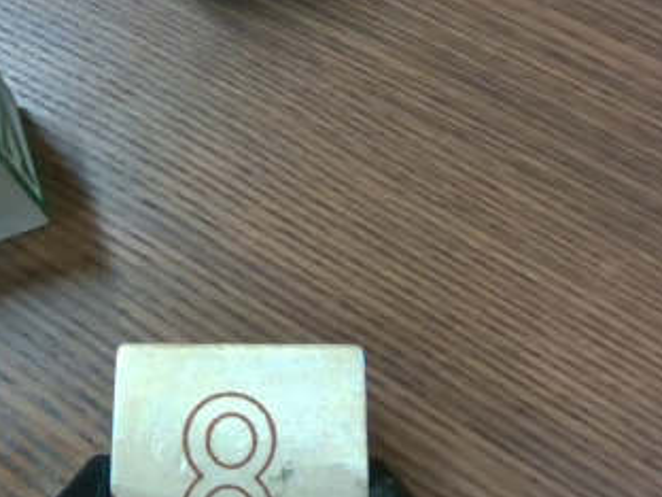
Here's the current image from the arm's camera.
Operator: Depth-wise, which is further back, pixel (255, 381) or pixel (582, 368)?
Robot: Pixel (582, 368)
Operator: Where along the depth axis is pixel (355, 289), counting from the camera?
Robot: 13.1 cm
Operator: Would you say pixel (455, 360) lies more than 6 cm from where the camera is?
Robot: Yep
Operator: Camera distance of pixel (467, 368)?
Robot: 12.8 cm
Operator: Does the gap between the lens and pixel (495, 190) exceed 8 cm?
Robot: Yep
